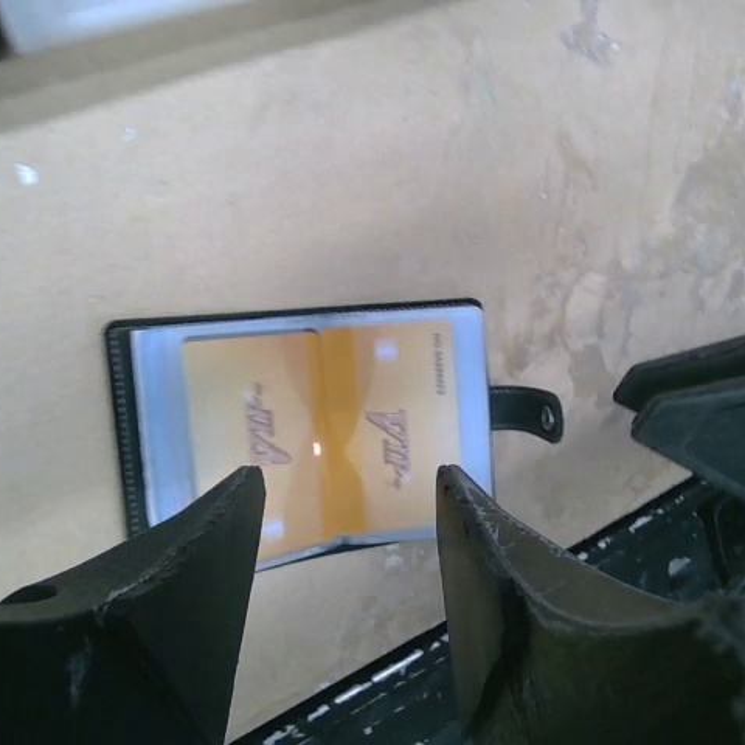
- What's the distance to the gold credit card at (345, 412) from the camera position?
- 9.7 inches
- In the real world, how wide is the gold credit card at (345, 412)?
- 4.3 inches
